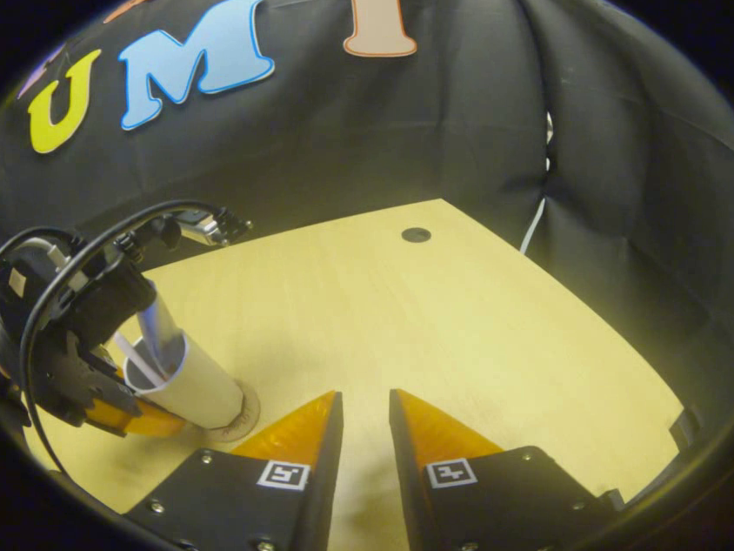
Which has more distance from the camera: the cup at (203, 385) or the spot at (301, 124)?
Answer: the spot at (301, 124)
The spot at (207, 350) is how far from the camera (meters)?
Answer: 0.342 m
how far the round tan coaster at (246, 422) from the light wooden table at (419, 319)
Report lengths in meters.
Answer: 0.251 m
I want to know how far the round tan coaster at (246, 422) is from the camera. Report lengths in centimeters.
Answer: 24.1 cm
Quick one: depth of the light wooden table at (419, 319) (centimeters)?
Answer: 36.1 cm
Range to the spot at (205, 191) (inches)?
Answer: 19.2 in
